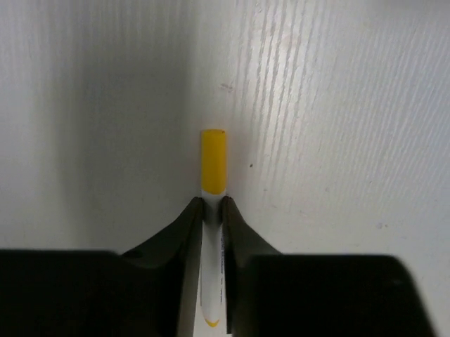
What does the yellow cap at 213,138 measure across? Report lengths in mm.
About 12 mm.
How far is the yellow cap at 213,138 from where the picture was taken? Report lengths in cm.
About 13.1 cm.
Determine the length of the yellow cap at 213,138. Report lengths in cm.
About 3.2 cm.
